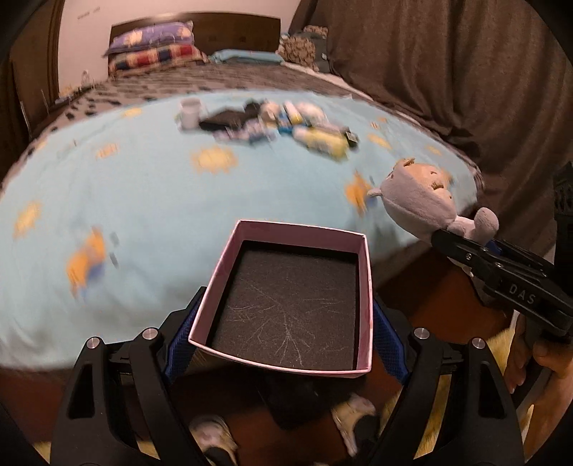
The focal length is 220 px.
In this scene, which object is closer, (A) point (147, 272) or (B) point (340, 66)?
(A) point (147, 272)

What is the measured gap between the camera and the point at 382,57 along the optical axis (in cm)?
92.0

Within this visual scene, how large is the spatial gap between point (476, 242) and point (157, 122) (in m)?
0.486

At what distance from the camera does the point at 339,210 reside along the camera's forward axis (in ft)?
0.734

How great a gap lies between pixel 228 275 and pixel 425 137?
718 millimetres

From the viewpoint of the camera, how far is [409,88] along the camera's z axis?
2.880 ft

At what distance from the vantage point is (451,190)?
36.0cm

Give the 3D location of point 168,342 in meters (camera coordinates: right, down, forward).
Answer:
(-0.045, 0.042, 0.067)

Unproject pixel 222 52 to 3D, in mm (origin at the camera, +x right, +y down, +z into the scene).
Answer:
(-482, -1320, 1182)

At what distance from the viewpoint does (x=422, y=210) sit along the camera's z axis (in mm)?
149

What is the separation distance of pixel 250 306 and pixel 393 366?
73 mm

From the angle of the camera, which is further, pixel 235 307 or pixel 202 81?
pixel 202 81

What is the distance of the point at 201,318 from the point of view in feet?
0.287

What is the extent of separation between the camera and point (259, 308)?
4.18 inches

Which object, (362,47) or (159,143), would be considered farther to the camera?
(362,47)

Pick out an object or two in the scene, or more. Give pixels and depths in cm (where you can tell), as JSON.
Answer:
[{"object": "brown curtain", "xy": [448, 72]}, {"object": "white cup", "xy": [190, 113], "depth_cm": 29.3}, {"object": "open pink box", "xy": [297, 247], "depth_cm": 13.2}, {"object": "doll", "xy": [415, 194], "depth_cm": 14.9}, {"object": "light blue blanket", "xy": [143, 201], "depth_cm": 18.2}]

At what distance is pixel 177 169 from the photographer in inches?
8.82

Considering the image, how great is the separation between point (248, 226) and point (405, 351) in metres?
0.104
